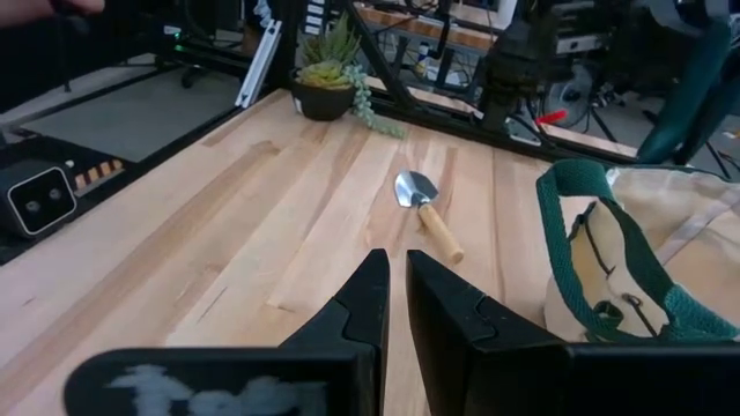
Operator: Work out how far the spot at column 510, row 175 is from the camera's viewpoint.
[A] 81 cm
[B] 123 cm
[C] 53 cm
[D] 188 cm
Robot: [C]
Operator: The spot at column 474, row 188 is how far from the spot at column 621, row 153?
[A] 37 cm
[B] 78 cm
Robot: [A]
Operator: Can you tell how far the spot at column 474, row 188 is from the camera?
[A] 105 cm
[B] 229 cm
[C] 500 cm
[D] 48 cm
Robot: [D]
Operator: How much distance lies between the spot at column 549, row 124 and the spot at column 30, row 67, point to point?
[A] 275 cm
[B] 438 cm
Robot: [A]
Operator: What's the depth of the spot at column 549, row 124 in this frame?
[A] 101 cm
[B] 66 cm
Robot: [B]
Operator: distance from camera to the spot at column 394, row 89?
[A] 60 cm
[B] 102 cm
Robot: [A]
